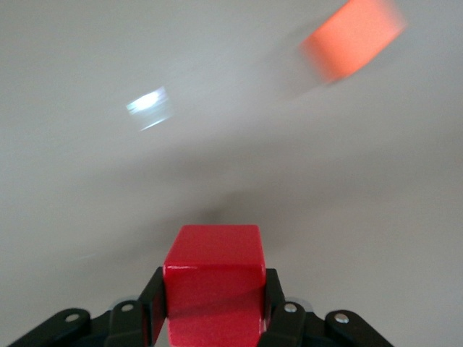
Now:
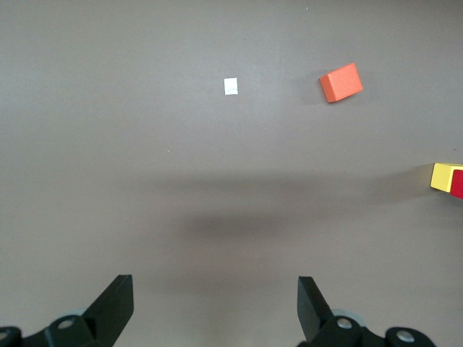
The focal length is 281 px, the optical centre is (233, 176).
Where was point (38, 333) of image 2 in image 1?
on the gripper
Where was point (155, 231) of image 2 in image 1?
out of view
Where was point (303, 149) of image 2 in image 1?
[311, 173]
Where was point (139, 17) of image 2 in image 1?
out of view
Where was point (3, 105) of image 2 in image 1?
out of view
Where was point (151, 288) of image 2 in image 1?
out of view
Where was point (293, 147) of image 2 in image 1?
[293, 175]
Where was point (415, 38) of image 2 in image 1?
out of view
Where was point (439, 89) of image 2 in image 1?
out of view
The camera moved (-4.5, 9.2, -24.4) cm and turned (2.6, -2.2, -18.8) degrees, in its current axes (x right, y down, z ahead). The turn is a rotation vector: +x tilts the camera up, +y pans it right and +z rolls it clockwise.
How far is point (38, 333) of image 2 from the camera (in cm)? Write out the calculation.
Match in image 1: it moves with the camera, so can't triangulate
Estimated depth ≈ 10.6 cm
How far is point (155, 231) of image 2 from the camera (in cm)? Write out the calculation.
Match in image 1: out of view, so can't triangulate
Estimated depth ≈ 58.2 cm
